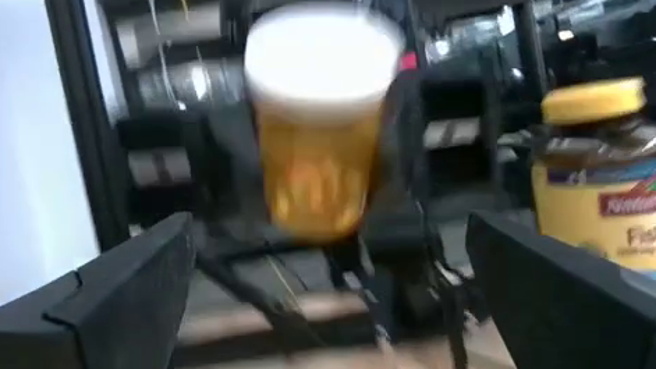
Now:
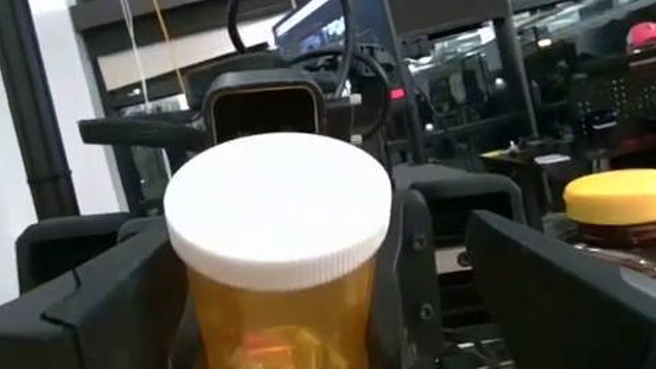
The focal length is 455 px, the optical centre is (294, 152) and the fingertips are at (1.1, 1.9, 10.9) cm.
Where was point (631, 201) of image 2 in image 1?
[595, 100]
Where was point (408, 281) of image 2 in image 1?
[408, 144]
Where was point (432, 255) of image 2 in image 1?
[427, 123]
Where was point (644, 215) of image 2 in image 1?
[604, 111]
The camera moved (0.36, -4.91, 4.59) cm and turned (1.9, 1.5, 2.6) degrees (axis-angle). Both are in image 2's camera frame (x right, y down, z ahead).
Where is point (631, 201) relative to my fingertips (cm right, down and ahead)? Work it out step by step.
Same point in image 1: (595, 100)
Lens distortion: small
Corrected for the turn = (595, 100) rotated by (-1.9, -1.5, -2.6) degrees = (575, 103)
Disparity in y = 103 - 201 = -98 px
Pixels from centre = 103 - 152 = -49 px
Depth = (focal length * move down - pixels from centre * move ahead) / disparity = (455 * (-4.91) - (-49) * 4.59) / (-98) = (-2234.05 - (-224.91)) / (-98) = -2009.14 / (-98) = 20.5 cm
Right of the camera ~ 15.4 cm
Down from the camera ~ 2.2 cm
Offset = (right, down, depth) - fingertips = (15.4, 2.2, 20.5) - (1.1, 1.9, 10.9) = (14.3, 0.3, 9.6) cm
Between the fingers? no
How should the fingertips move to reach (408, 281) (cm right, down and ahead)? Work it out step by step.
Same point in image 1: (408, 144)
Lens distortion: small
Corrected for the turn = (408, 144) rotated by (-1.9, -1.5, -2.6) degrees = (395, 154)
Disparity in y = 154 - 281 = -127 px
Pixels from centre = 154 - 152 = 2 px
Depth = (focal length * move down - pixels from centre * move ahead) / disparity = (455 * (-4.91) - 2 * 4.59) / (-127) = (-2234.05 - 9.18) / (-127) = -2243.23 / (-127) = 17.7 cm
Right of the camera = (x - centre x) * depth / focal length = (408 - 294) * 17.7 / 455 = 4.4 cm
Down from the camera = (y - centre y) * depth / focal length = (281 - 152) * 17.7 / 455 = 5.0 cm
Offset = (right, down, depth) - fingertips = (4.4, 5.0, 17.7) - (1.1, 1.9, 10.9) = (3.3, 3.1, 6.8) cm
Between the fingers? no
